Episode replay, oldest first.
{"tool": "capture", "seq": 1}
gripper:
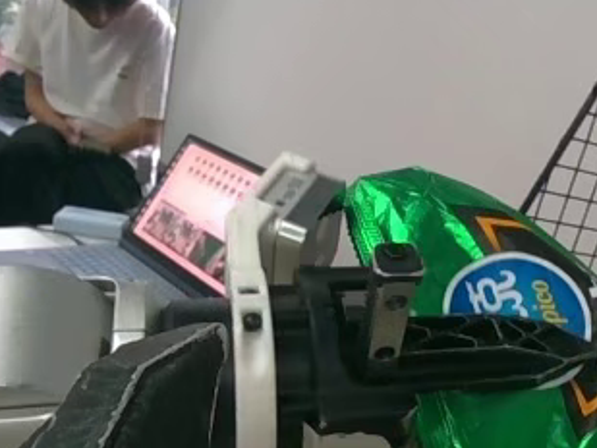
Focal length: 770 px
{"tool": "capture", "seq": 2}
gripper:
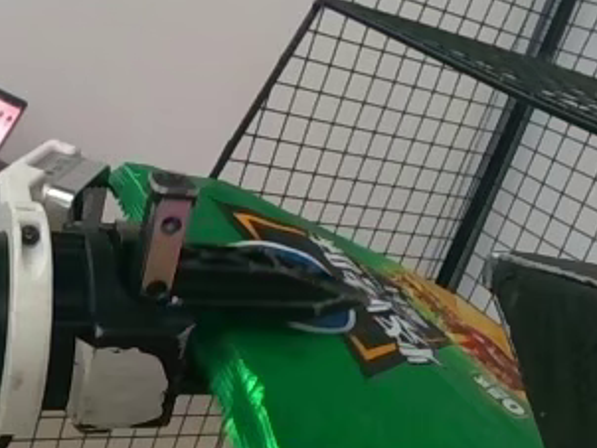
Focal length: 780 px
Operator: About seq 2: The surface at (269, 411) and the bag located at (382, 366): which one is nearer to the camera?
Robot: Should be the surface at (269, 411).
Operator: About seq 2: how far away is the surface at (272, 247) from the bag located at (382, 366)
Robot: Approximately 0.048 m.
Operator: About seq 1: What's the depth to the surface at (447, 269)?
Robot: Maybe 0.230 m.
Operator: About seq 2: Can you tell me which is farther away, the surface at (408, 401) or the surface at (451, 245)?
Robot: The surface at (451, 245) is the more distant one.
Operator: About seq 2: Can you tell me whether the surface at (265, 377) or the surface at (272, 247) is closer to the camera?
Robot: That's the surface at (265, 377).
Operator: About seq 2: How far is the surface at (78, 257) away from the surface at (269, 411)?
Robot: Just about 0.066 m.
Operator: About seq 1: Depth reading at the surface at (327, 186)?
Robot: Its depth is about 0.254 m.
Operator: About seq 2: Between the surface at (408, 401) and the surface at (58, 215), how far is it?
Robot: It comes to 0.115 m.
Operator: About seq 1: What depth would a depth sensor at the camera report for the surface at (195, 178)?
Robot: That's 1.132 m.
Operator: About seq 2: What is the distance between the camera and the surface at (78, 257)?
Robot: That's 0.209 m.
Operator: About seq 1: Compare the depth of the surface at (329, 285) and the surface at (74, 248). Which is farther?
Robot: Farther: the surface at (74, 248)
